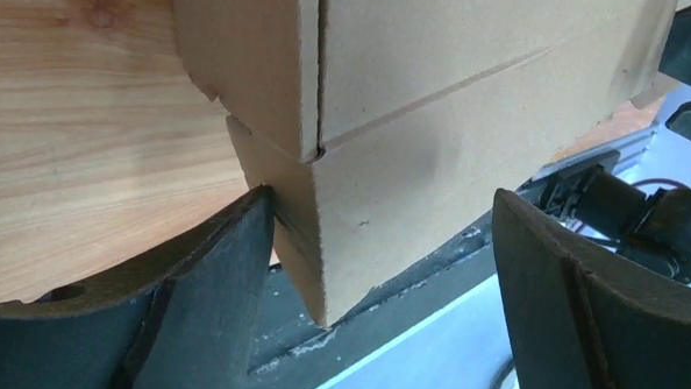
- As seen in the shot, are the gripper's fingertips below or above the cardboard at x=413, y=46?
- below
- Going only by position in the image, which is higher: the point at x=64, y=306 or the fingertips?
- the fingertips
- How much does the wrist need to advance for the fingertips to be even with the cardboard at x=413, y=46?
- 1.2 centimeters
